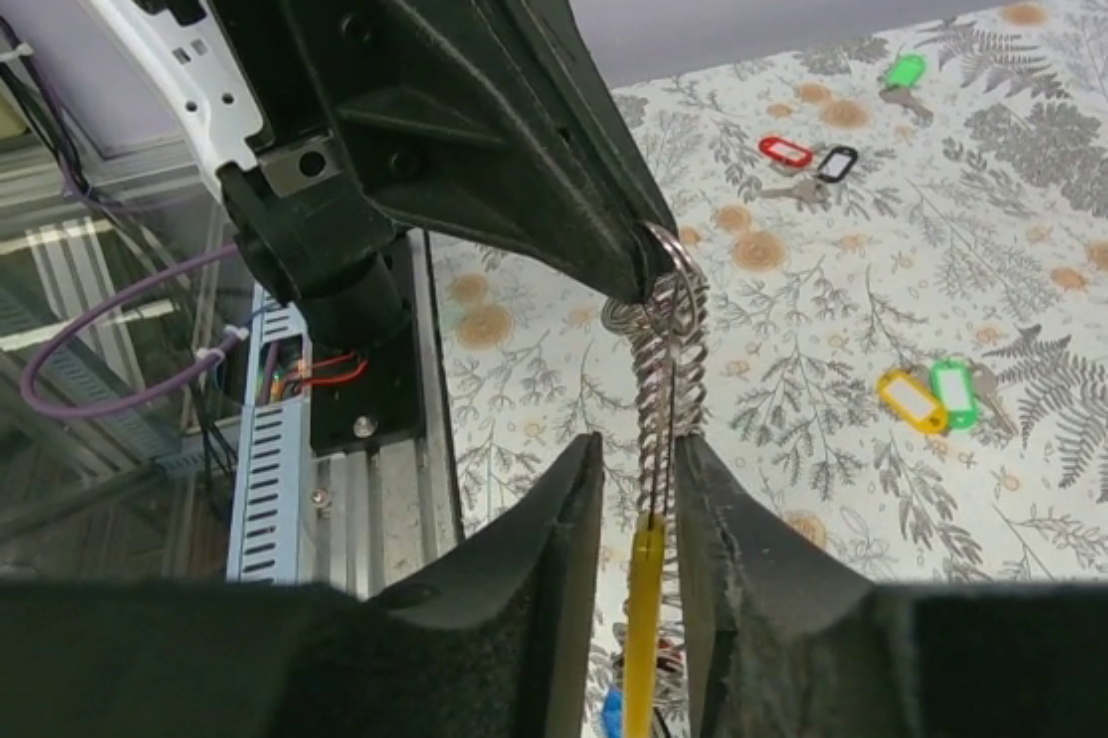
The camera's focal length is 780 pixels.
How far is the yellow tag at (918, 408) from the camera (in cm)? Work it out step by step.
True span ≈ 4.7 cm
Opposite edges: (886, 375), (942, 432)
Span in the image = √((942 - 886)² + (432 - 375)²) = 80 px
Distance = focal length × true span / span in the image = 780 × 4.7 / 80 = 45.8 cm
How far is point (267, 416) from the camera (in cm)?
50.3
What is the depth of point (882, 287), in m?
0.531
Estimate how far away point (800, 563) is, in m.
0.085
